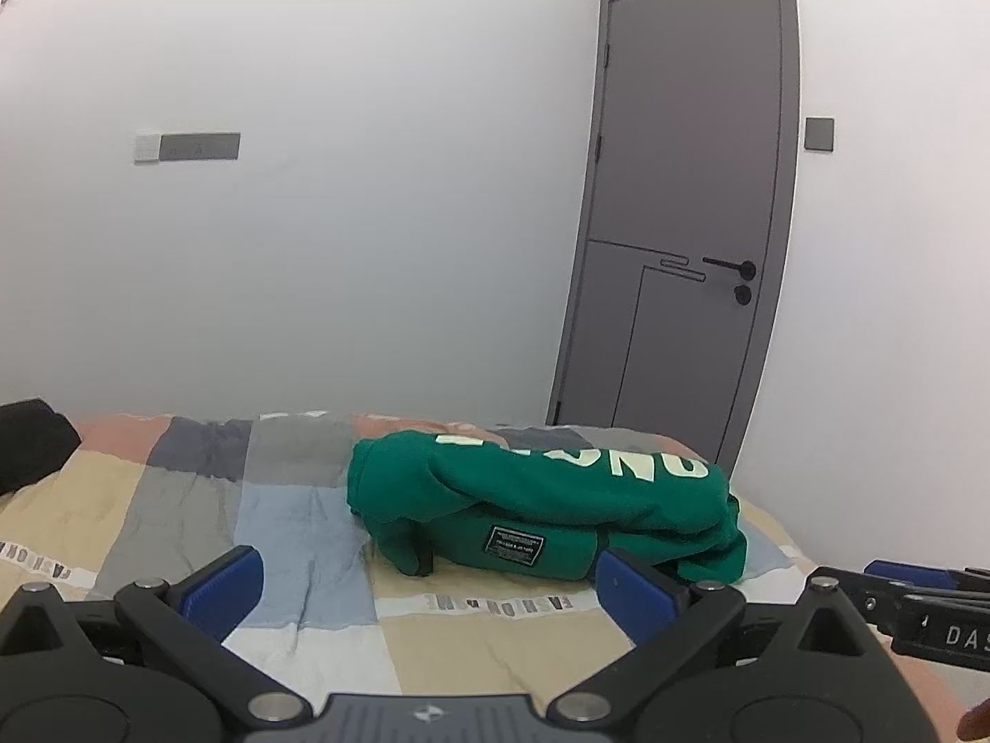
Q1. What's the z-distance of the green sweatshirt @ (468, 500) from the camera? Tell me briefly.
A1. The camera sees the green sweatshirt @ (468, 500) at a depth of 52.9 centimeters.

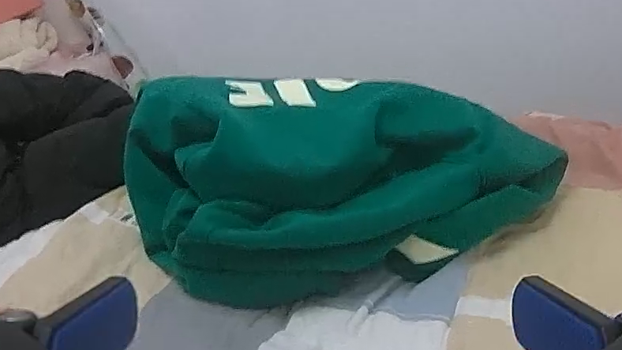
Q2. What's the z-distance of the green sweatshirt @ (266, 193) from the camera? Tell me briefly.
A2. The camera sees the green sweatshirt @ (266, 193) at a depth of 60.3 centimeters.

